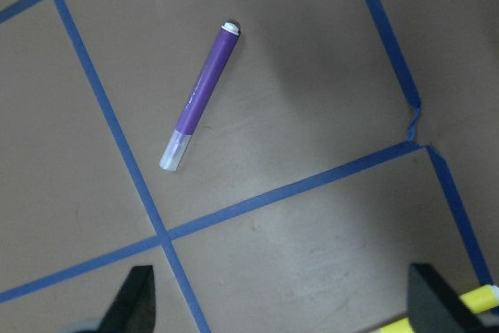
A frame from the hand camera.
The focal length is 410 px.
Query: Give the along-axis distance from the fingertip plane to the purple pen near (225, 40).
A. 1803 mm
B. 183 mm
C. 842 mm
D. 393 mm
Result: B.
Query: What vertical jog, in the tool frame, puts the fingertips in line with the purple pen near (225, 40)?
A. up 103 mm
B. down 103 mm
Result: A.
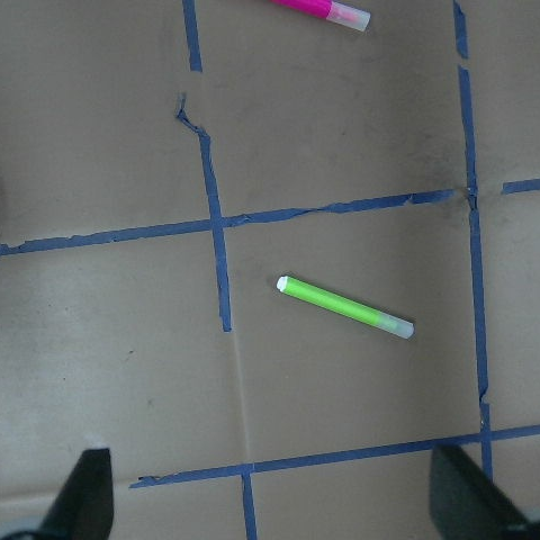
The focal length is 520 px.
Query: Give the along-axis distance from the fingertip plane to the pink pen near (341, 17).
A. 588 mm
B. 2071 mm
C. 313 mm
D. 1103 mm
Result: C.
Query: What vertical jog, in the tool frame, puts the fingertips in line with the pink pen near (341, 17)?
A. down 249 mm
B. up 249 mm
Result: B.
